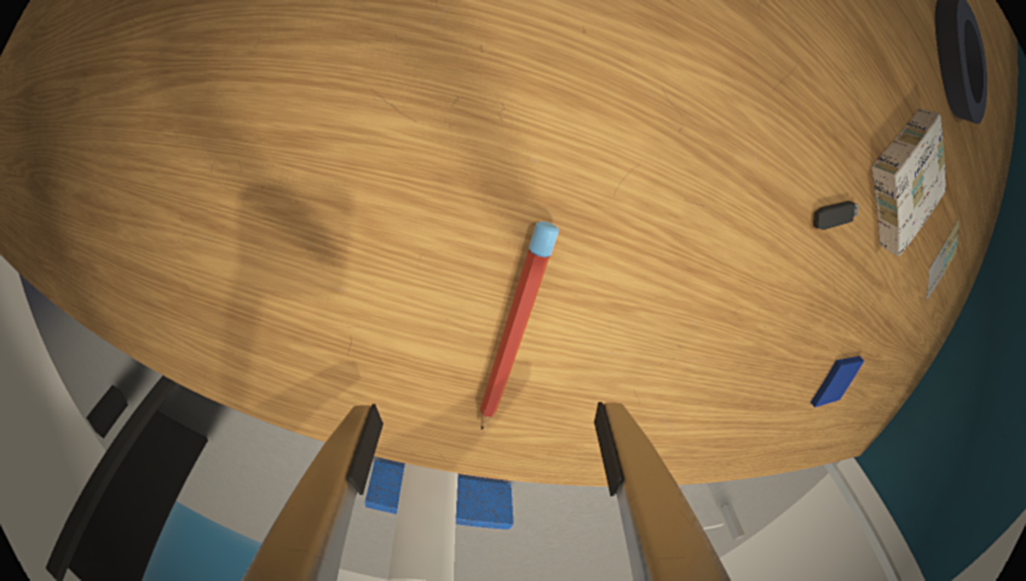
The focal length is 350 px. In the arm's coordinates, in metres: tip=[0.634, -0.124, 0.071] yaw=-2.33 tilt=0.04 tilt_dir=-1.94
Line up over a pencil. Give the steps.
Pencil: at (518, 316)
Spot straight below the gripper: (485, 329)
Offset right in the picture ≈ 0.014 m
Offset up in the picture ≈ 0.011 m
Picture right, in the arm's axes = (cos(yaw), sin(yaw)) = (cos(-2.33), sin(-2.33)) = (-0.688, -0.725)
Picture up, in the arm's axes = (-sin(yaw), cos(yaw)) = (0.725, -0.688)
Move = offset right × picture right + offset up × picture up = 0.014 × (-0.688, -0.725) + 0.011 × (0.725, -0.688) = (-0.002, -0.018) m
Goal = tip + move = (0.634, -0.124) + (-0.002, -0.018) = (0.632, -0.142) m
Distance to move = √((-0.002)² + (-0.018)²) = 0.018 m
Lined up before moving (within 0.02 m)? 0.018 < 0.02, so yes
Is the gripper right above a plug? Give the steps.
Plug: at (835, 214)
Spot straight below the gripper: (485, 329)
Offset right in the picture ≈ 0.192 m
Offset up in the picture ≈ 0.061 m
Picture right, in the arm's axes = (cos(yaw), sin(yaw)) = (cos(-2.33), sin(-2.33)) = (-0.688, -0.725)
Picture up, in the arm's axes = (-sin(yaw), cos(yaw)) = (0.725, -0.688)
Move = offset right × picture right + offset up × picture up = 0.192 × (-0.688, -0.725) + 0.061 × (0.725, -0.688) = (-0.088, -0.181) m
Goal = tip + move = (0.634, -0.124) + (-0.088, -0.181) = (0.546, -0.305) m
Distance to move = √((-0.088)² + (-0.181)²) = 0.201 m
Lined up (within 0.02 m)? 0.201 ≥ 0.02, so no
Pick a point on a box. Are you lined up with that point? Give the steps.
Box: at (888, 188)
Spot straight below the gripper: (485, 329)
Offset right in the picture ≈ 0.240 m
Offset up in the picture ≈ 0.084 m
Picture right, in the arm's axes = (cos(yaw), sin(yaw)) = (cos(-2.33), sin(-2.33)) = (-0.688, -0.725)
Picture up, in the arm's axes = (-sin(yaw), cos(yaw)) = (0.725, -0.688)
Move = offset right × picture right + offset up × picture up = 0.240 × (-0.688, -0.725) + 0.084 × (0.725, -0.688) = (-0.104, -0.232) m
Goal = tip + move = (0.634, -0.124) + (-0.104, -0.232) = (0.530, -0.356) m
Distance to move = √((-0.104)² + (-0.232)²) = 0.254 m
Lined up (within 0.02 m)? 0.254 ≥ 0.02, so no
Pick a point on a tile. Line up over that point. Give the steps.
Tile: at (837, 380)
Spot straight below the gripper: (485, 329)
Offset right in the picture ≈ 0.290 m
Offset up in the picture ≈ -0.080 m
Picture right, in the arm's axes = (cos(yaw), sin(yaw)) = (cos(-2.33), sin(-2.33)) = (-0.688, -0.725)
Picture up, in the arm's axes = (-sin(yaw), cos(yaw)) = (0.725, -0.688)
Move = offset right × picture right + offset up × picture up = 0.290 × (-0.688, -0.725) + (-0.080) × (0.725, -0.688) = (-0.258, -0.155) m
Goal = tip + move = (0.634, -0.124) + (-0.258, -0.155) = (0.376, -0.279) m
Distance to move = √((-0.258)² + (-0.155)²) = 0.301 m
Lined up before moving (within 0.02 m)? 0.301 ≥ 0.02, so no
